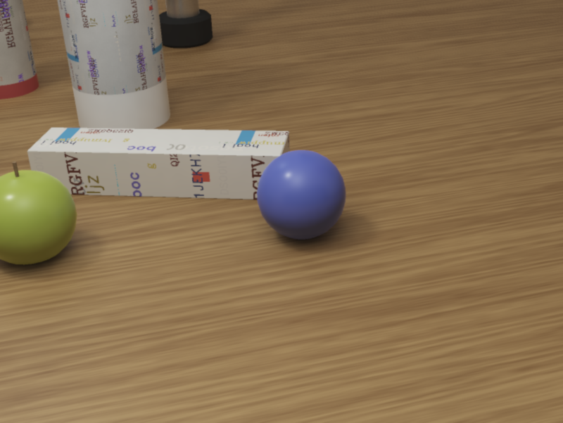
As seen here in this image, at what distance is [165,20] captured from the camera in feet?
3.118

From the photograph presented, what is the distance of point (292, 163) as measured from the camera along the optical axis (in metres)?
0.505

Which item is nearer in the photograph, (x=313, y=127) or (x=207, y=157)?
(x=207, y=157)

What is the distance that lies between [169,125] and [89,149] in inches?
5.95

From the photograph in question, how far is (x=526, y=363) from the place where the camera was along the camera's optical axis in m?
0.409

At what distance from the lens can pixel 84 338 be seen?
0.444 m

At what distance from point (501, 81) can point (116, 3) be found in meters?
0.401

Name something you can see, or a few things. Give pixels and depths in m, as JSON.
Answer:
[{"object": "box", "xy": [158, 161], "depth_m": 0.584}]

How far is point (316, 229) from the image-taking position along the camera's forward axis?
51.0 centimetres

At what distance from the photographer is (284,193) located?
49.9 centimetres

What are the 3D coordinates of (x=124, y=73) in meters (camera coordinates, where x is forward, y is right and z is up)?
(0.689, -0.140, 0.123)

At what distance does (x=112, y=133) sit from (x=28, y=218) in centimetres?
15.1

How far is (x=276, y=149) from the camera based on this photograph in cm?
57.8

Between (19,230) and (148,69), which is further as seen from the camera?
(148,69)

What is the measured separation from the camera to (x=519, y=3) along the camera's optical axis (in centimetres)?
109.2

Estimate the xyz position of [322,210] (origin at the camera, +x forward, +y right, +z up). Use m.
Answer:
(0.502, 0.027, 0.001)

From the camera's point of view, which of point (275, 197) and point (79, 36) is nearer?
point (275, 197)

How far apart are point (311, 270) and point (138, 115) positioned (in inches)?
11.42
